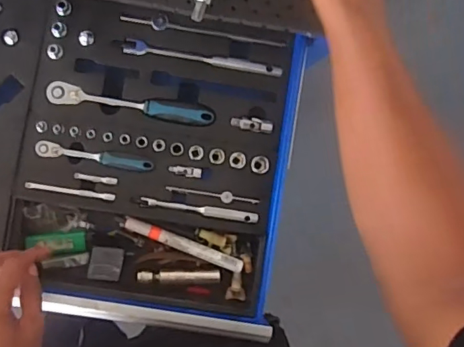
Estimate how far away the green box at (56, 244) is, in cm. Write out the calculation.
Edges: (24, 247), (87, 241)
Real size ≈ 7.3 cm
Size in the image = √((87 − 24)² + (247 − 241)²) = 63 px
Focal length ≈ 500 px
Distance from the camera = focal length × real size / size in the image = 500 × 7.3 / 63 = 57.9 cm
